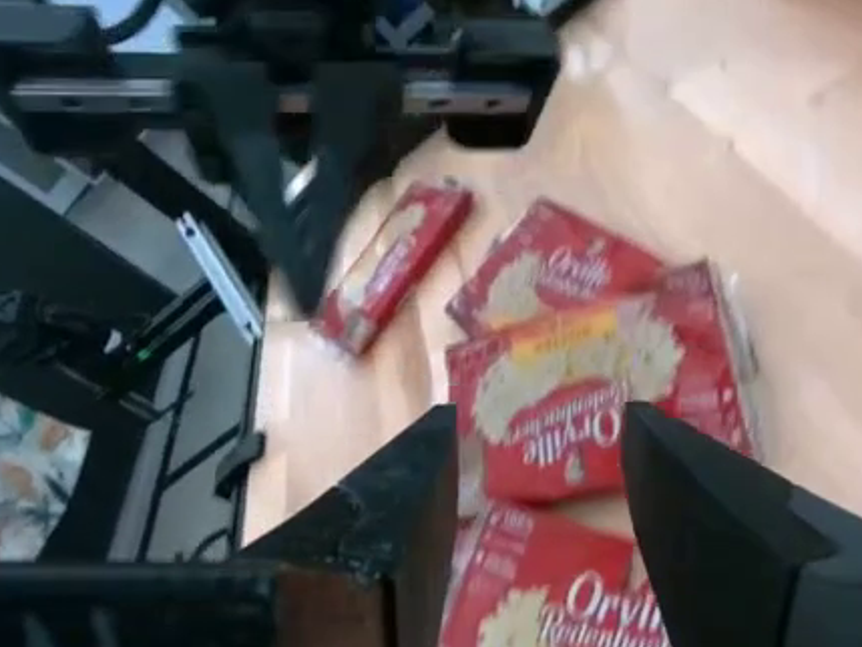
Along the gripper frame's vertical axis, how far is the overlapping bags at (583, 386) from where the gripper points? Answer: 8.7 centimeters down.
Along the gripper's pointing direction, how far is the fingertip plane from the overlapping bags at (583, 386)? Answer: 18.9 centimeters.
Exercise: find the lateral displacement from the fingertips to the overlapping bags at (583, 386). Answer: 4.2 centimeters to the right.
